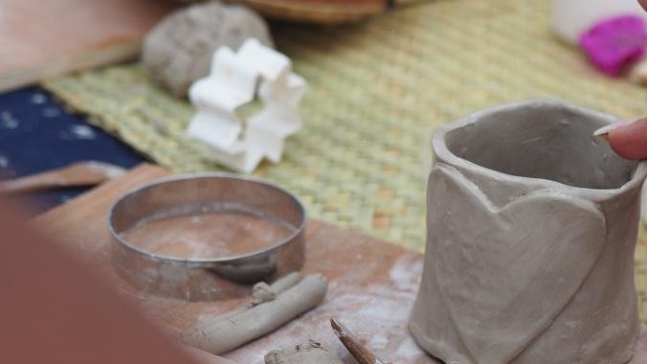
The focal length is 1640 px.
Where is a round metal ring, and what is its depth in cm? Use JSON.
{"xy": [207, 266], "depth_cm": 58.9}
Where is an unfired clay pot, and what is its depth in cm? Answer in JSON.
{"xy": [530, 248], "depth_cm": 54.1}
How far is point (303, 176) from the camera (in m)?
0.737
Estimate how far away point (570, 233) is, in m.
0.539
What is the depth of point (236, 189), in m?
0.650
